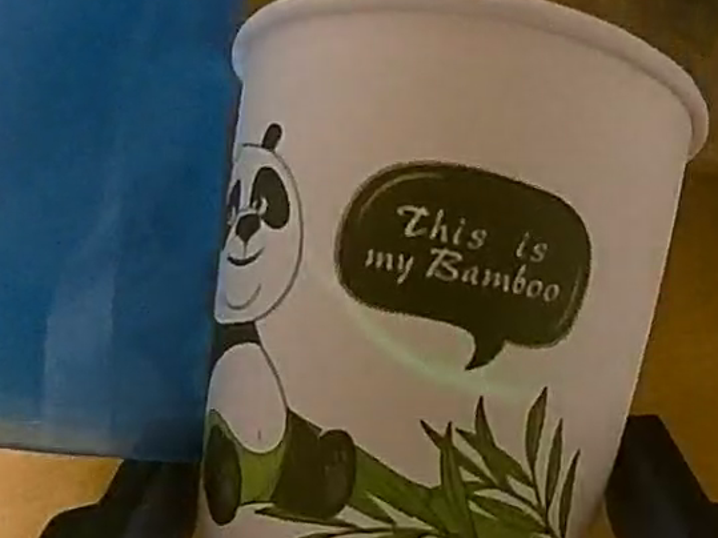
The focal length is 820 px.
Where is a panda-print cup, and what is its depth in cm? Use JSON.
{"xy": [457, 171], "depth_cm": 8.8}
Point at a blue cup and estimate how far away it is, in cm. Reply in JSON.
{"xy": [12, 207], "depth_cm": 10.0}
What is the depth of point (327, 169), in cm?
9.2
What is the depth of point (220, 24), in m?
0.119
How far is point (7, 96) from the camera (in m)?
0.102
